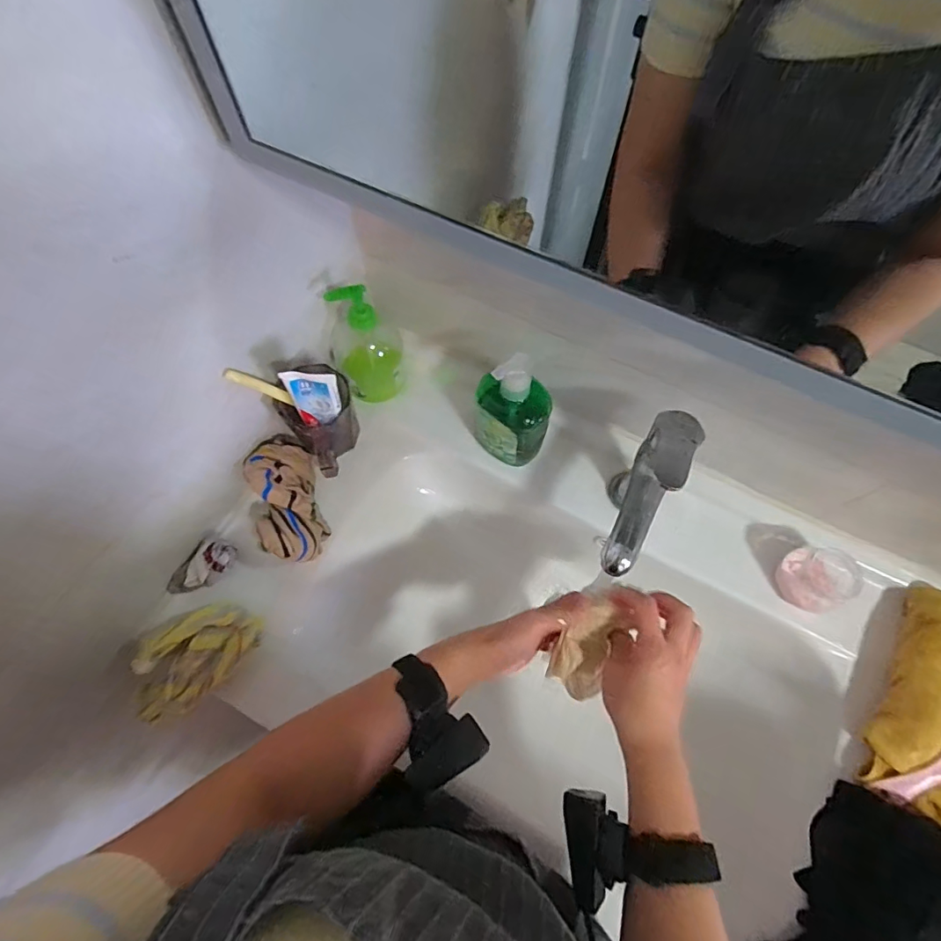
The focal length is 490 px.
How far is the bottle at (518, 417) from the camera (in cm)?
53.3
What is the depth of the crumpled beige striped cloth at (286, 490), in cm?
55.4
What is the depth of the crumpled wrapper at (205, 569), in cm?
53.7
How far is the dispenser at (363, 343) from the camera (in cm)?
56.6
